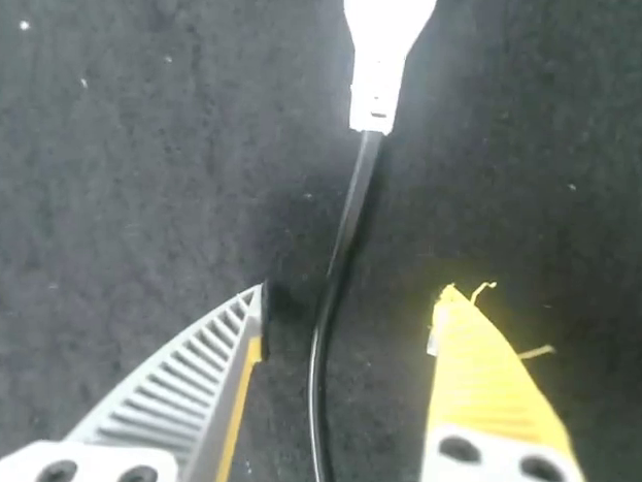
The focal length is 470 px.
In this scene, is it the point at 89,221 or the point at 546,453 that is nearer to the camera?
the point at 546,453

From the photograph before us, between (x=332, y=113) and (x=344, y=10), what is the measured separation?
2.2 cm

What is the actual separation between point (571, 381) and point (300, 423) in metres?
0.071

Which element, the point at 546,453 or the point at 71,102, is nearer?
the point at 546,453

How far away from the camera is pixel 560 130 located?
0.110m

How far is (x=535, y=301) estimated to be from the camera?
11.9 cm

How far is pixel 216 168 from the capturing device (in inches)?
4.58

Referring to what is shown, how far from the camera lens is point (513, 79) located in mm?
108

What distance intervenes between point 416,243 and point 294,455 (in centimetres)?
6.9

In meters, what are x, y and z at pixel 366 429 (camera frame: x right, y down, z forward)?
(0.012, 0.051, 0.129)

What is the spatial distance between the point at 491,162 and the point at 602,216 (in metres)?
0.029

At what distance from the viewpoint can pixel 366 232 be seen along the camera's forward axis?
0.385ft

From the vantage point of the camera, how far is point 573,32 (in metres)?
0.105

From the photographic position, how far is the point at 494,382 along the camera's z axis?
9.3 centimetres

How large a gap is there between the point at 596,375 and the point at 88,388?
136 millimetres

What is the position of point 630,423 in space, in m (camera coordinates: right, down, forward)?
(0.080, 0.047, 0.123)

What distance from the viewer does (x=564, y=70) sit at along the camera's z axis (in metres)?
0.107

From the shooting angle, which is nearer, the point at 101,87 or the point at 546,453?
the point at 546,453

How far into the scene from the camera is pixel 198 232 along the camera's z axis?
4.72 inches

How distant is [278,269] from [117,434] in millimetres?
53

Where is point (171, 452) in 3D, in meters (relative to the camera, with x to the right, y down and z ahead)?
(-0.024, 0.034, 0.077)
